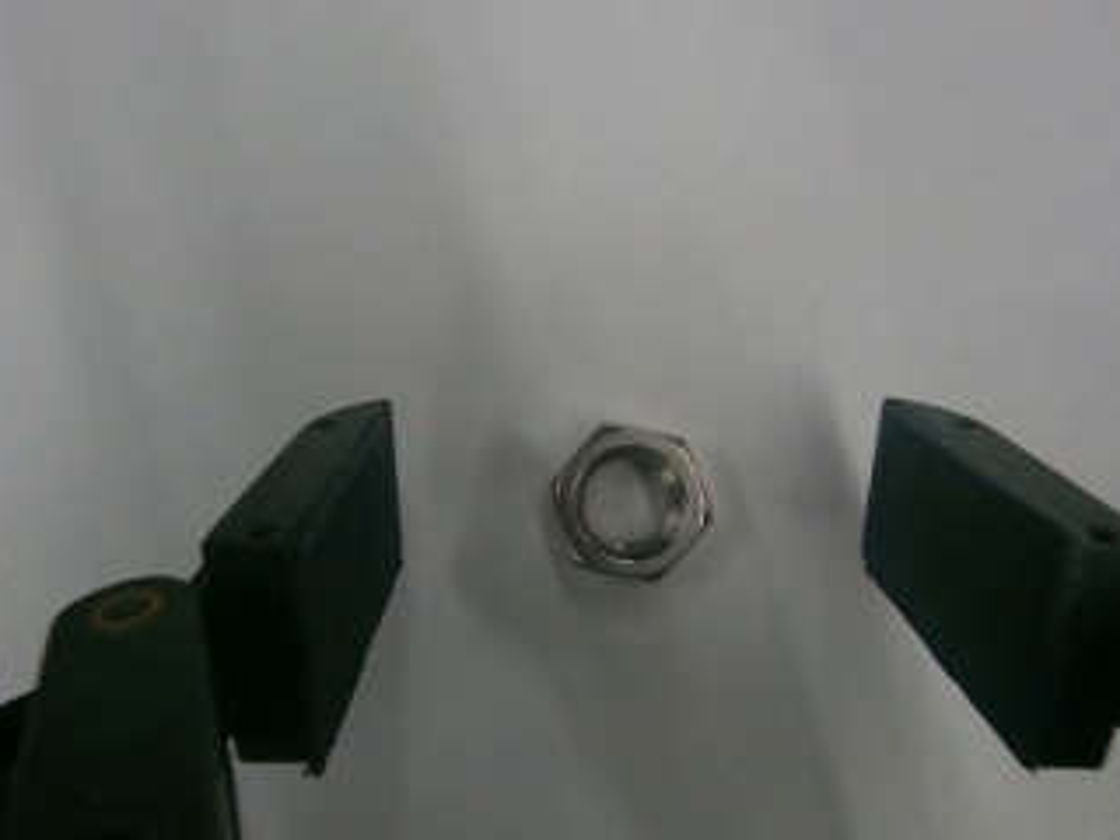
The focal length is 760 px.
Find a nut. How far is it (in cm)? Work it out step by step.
Pixel: (631, 558)
Endpoints: (554, 500), (705, 500)
Apparent span = 705 − 554 = 151 px
Physical span ≈ 2.1 cm
Depth = focal length × physical span / apparent span = 760 × 2.1 / 151 = 10.6 cm
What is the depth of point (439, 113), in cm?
12.3
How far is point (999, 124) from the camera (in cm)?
11.8
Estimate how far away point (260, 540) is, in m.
0.065
